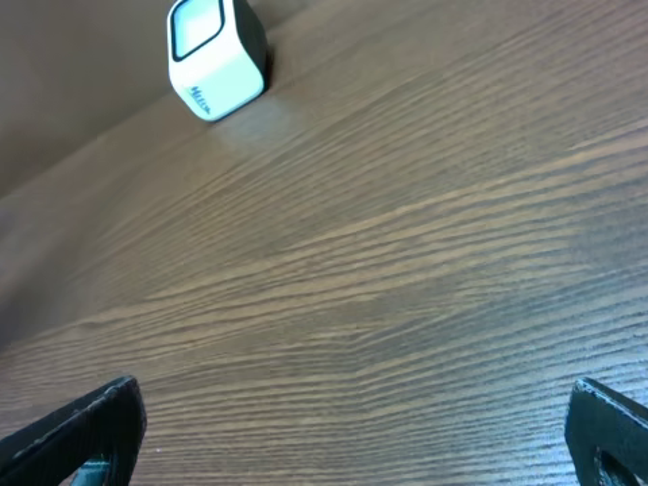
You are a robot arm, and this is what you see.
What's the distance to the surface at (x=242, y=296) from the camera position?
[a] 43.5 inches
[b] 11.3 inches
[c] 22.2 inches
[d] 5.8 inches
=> [b]
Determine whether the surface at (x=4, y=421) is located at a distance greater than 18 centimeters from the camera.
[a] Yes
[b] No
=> [a]
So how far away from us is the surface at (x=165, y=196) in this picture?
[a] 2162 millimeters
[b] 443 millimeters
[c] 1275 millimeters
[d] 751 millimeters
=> [b]
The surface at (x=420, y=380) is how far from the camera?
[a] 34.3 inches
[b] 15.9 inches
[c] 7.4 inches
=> [c]
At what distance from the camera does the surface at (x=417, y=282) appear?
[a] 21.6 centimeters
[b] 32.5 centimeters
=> [a]
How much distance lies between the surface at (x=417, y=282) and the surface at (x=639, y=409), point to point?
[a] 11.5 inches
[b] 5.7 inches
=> [b]
